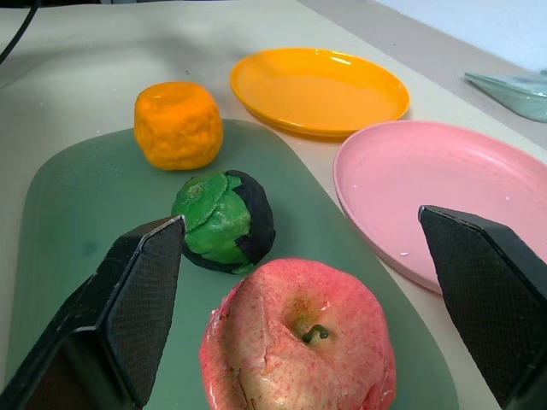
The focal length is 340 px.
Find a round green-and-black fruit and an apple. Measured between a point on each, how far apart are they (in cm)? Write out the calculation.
Round green-and-black fruit: at (225, 208), depth ≈ 17.9 cm
Apple: at (297, 337), depth ≈ 12.0 cm
Gap across the image ≈ 5.6 cm
Depth gap = 17.9 - 12.0 = 5.9 cm
Distance = √(gap across the image² + depth gap²) = √(5.6² + 5.9²) = 8.1 cm
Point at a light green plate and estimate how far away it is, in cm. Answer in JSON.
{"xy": [97, 190], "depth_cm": 26.0}
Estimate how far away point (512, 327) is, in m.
0.064
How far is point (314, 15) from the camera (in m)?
0.659
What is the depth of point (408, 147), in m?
0.324
